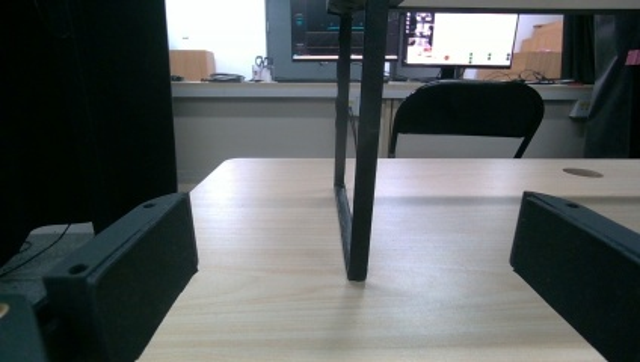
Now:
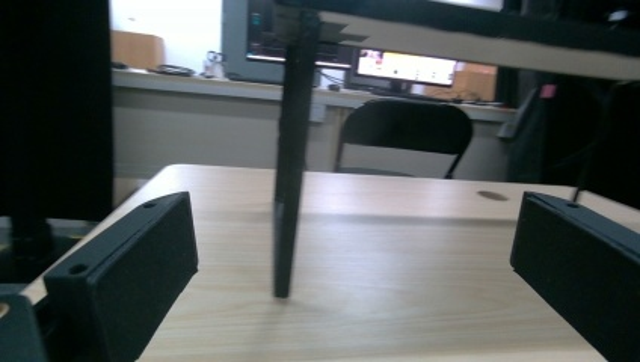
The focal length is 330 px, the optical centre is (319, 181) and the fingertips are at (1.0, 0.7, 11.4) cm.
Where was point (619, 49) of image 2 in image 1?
out of view
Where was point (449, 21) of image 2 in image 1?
out of view
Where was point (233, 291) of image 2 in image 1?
[303, 275]
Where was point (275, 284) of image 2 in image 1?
[347, 267]
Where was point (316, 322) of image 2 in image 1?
[397, 305]
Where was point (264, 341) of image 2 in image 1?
[343, 327]
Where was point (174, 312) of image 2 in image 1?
[244, 297]
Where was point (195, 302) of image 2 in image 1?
[265, 285]
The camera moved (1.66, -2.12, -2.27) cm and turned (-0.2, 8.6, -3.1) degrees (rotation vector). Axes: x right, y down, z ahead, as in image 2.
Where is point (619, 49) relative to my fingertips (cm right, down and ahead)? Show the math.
Match in image 1: out of view, so can't triangulate
Depth by eye ~ 22.7 cm
Right of the camera ~ 20.8 cm
Down from the camera ~ -9.2 cm
From the fingertips = (right, down, depth) - fingertips = (20.8, -9.2, 22.7) - (1.0, 0.7, 11.4) = (19.8, -9.9, 11.3) cm
Between the fingers? no
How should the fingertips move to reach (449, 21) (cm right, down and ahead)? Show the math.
Match in image 1: out of view, so can't triangulate
Depth by eye ~ 20.5 cm
Right of the camera ~ 8.1 cm
Down from the camera ~ -10.1 cm
From the fingertips = (right, down, depth) - fingertips = (8.1, -10.1, 20.5) - (1.0, 0.7, 11.4) = (7.1, -10.8, 9.1) cm
Between the fingers? no
